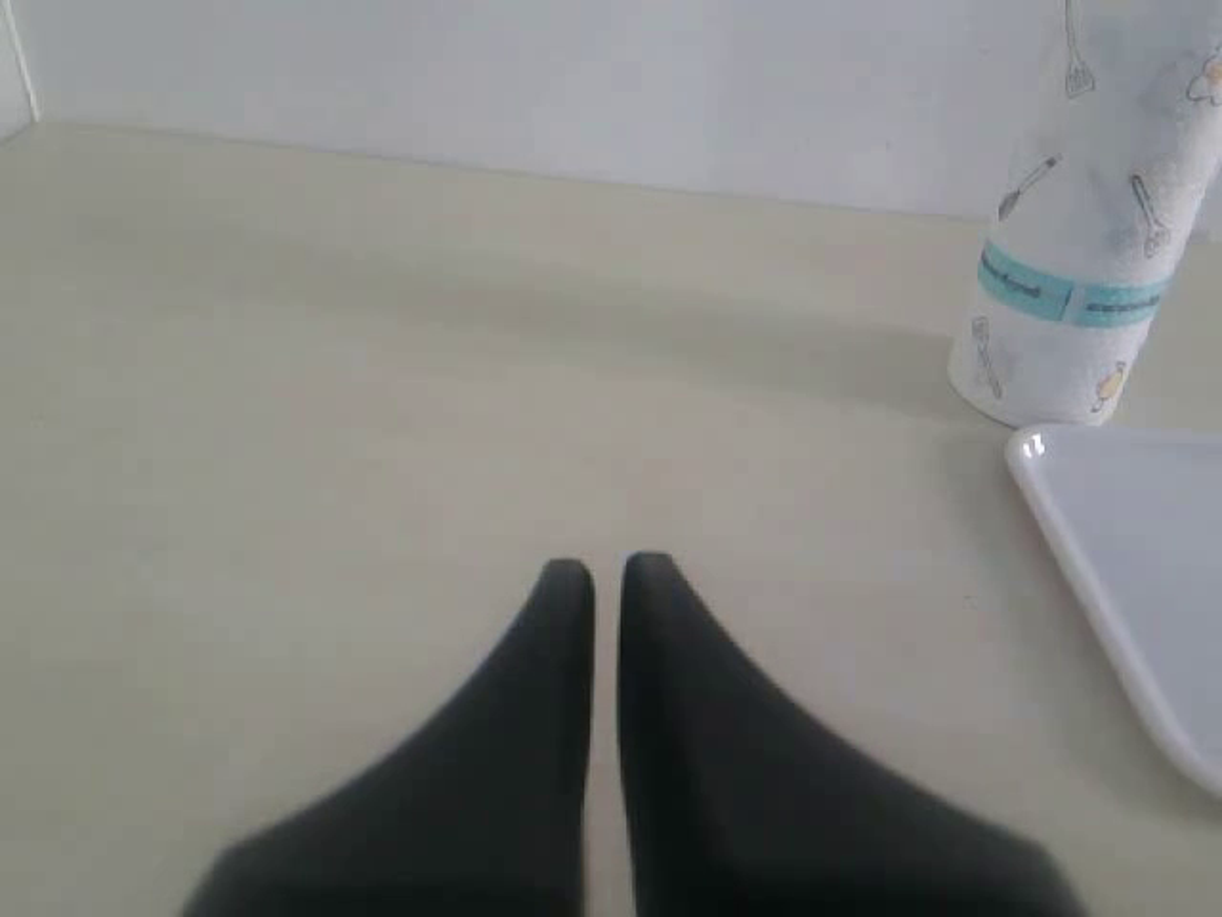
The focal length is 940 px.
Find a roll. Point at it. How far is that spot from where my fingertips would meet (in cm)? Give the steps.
Where the fingertips would meet: pixel (620, 666), depth ~ 12.0 cm
Roll: pixel (1100, 211), depth ~ 38.8 cm
Forward = object depth - fingertip depth = 38.8 - 12.0 = 26.8 cm
Right of the fingertips ~ 20.0 cm
Down from the fingertips ~ -11.6 cm
Distance = sqrt(forward**2 + right**2 + down**2) = sqrt(26.8**2 + 20.0**2 + (-11.6)**2) = 35.4 cm
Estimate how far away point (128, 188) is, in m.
0.575
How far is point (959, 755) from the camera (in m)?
0.288
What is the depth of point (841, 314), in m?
0.512
